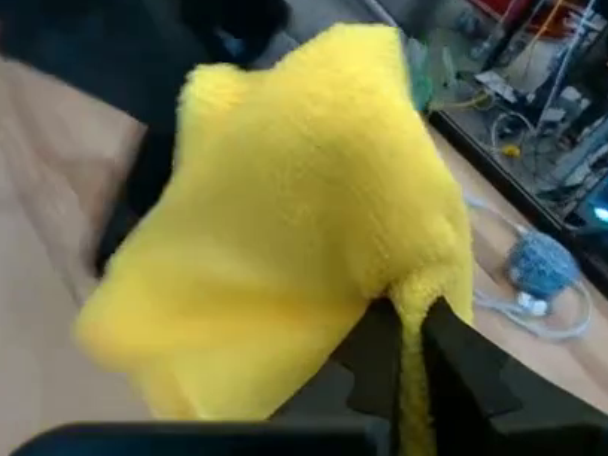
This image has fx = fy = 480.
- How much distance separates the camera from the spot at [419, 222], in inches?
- Around 4 inches.
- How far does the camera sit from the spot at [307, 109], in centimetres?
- 10 centimetres, roughly.
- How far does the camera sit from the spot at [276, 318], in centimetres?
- Approximately 11 centimetres.
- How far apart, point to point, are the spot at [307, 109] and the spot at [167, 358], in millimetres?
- Roughly 65 millimetres in a straight line.
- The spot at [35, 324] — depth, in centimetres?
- Roughly 27 centimetres from the viewpoint.
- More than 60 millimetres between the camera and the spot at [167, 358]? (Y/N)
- Y
